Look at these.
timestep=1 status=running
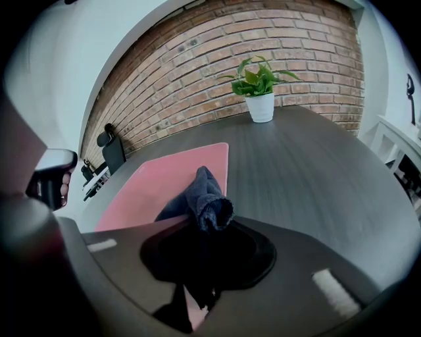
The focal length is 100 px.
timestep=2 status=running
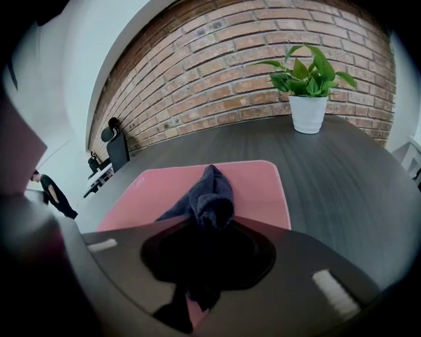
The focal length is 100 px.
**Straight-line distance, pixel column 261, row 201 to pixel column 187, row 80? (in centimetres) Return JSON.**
{"answer_cm": 53.6}

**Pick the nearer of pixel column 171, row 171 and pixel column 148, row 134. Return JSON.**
{"answer": "pixel column 171, row 171"}

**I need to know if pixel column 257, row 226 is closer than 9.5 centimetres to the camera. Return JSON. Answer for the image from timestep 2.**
{"answer": true}

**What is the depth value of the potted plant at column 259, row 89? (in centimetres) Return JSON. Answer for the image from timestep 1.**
{"answer_cm": 25.8}

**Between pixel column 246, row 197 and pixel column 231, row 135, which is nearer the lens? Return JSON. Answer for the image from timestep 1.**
{"answer": "pixel column 246, row 197"}

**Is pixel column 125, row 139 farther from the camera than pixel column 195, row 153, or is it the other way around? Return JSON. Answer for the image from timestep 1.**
{"answer": "pixel column 125, row 139"}

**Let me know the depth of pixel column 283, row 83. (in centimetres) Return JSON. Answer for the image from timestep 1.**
{"answer_cm": 34.1}

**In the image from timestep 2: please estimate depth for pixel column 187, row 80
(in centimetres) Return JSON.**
{"answer_cm": 36.9}

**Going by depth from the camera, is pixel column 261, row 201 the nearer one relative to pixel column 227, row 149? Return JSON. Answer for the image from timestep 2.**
{"answer": true}

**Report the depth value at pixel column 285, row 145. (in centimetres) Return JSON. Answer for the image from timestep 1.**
{"answer_cm": 19.1}

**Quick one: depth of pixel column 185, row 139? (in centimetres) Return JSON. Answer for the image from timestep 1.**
{"answer_cm": 45.8}

